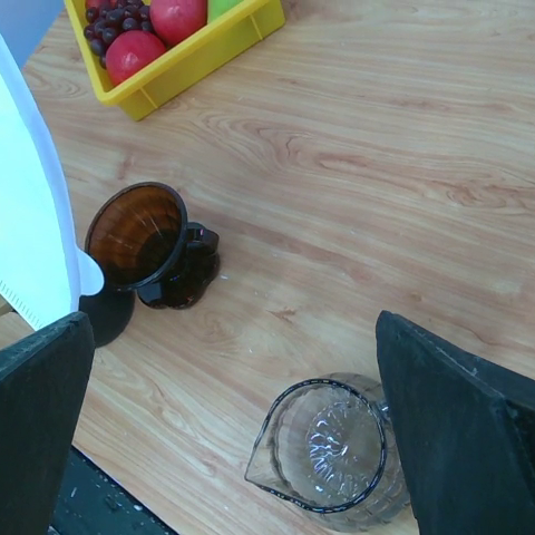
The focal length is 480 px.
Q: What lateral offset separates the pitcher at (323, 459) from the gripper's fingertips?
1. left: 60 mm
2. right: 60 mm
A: 2.
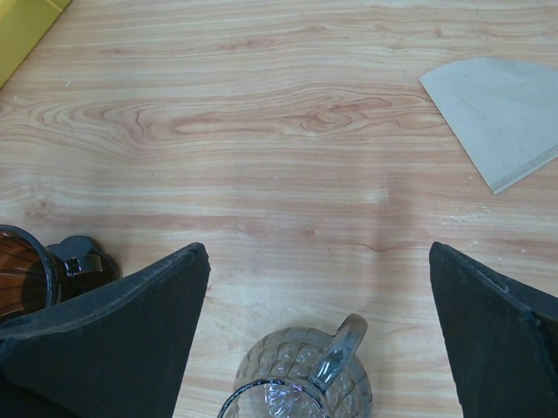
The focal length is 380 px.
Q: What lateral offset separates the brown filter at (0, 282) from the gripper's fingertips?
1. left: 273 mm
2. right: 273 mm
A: 1.
